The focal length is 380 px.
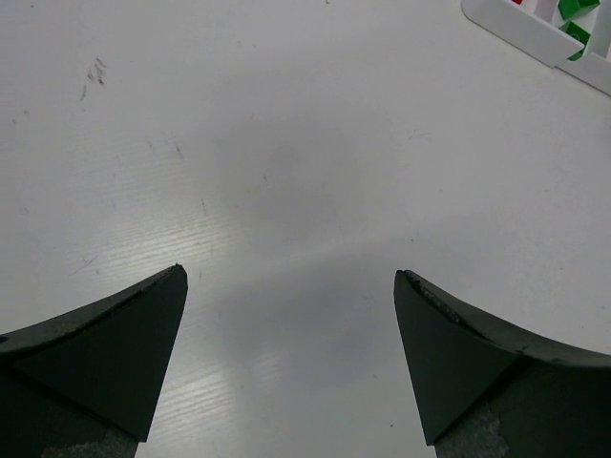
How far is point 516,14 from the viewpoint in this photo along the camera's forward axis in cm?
39.5

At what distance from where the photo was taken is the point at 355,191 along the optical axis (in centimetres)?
38.3

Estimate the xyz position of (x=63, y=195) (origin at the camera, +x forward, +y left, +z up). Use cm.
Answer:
(33.4, 21.7, 3.3)

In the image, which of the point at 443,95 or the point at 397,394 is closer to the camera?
the point at 397,394

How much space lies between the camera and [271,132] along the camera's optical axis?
37.3 cm

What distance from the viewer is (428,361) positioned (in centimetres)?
11.2

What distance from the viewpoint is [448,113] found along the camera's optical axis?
1.344 ft

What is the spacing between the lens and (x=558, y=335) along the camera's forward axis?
409 millimetres

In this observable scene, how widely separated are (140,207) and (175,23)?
18.6 centimetres

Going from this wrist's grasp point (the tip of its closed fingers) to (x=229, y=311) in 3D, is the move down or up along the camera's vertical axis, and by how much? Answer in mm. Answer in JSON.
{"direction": "down", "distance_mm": 57}

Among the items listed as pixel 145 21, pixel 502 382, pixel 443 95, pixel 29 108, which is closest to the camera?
pixel 502 382

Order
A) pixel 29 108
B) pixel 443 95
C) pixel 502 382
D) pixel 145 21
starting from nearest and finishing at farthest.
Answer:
1. pixel 502 382
2. pixel 29 108
3. pixel 145 21
4. pixel 443 95

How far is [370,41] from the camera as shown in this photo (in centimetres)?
40.1

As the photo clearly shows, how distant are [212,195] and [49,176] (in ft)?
0.47

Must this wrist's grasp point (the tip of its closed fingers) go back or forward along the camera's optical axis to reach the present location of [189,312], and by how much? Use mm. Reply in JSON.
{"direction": "forward", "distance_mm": 194}

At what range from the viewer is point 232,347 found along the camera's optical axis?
0.35 m

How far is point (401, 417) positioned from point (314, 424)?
0.09 metres

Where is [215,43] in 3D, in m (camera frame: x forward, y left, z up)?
(0.371, 0.089, 0.188)

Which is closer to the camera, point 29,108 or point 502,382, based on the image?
point 502,382

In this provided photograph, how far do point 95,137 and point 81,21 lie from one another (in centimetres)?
11.4

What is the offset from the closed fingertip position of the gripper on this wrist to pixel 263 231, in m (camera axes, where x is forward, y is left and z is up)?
(0.213, 0.033, 0.018)

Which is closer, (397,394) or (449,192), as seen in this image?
(397,394)

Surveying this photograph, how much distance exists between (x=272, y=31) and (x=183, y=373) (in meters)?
0.35

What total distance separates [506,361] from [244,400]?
1.051 ft

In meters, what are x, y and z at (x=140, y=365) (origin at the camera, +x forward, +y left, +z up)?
(0.110, 0.049, -0.040)

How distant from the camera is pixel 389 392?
36.9 cm

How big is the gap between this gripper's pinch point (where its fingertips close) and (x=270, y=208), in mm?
221
